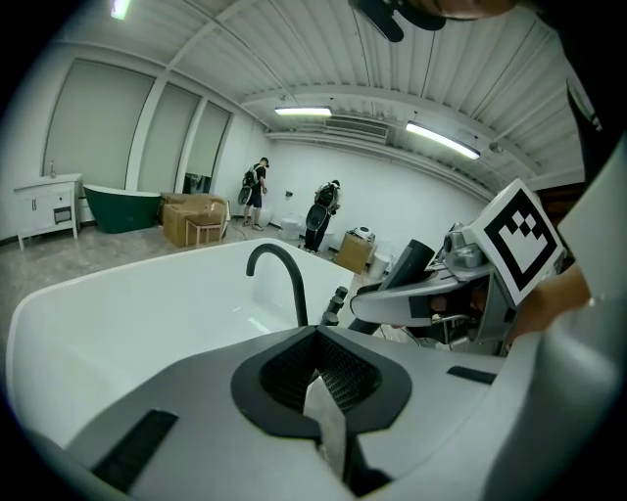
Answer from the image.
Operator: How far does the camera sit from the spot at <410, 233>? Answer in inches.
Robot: 120.2 inches
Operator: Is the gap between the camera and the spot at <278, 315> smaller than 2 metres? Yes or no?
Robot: yes
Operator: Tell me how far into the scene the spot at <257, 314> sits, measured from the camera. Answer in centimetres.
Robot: 98.8 centimetres
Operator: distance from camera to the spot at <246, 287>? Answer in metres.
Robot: 1.030 metres
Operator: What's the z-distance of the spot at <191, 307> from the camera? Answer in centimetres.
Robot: 62.9 centimetres
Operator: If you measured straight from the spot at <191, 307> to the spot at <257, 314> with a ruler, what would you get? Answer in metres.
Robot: 0.460 metres
